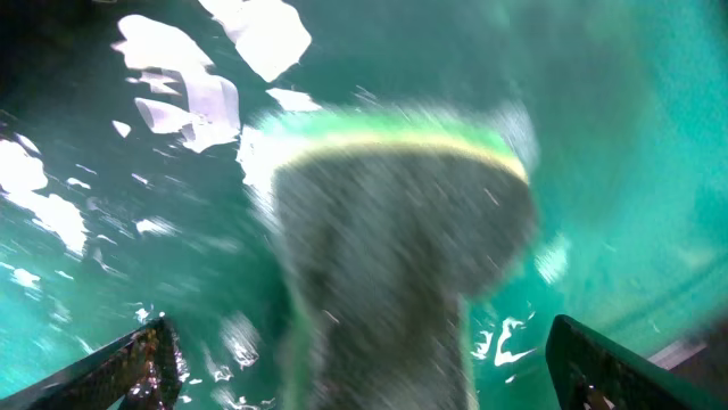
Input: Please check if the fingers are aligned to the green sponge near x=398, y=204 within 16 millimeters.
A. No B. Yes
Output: A
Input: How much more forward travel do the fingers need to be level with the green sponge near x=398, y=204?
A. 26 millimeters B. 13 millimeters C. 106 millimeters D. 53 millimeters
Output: B
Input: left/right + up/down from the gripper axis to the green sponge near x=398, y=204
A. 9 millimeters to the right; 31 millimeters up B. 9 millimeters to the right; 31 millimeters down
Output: A
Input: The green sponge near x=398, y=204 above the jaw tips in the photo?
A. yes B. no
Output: A
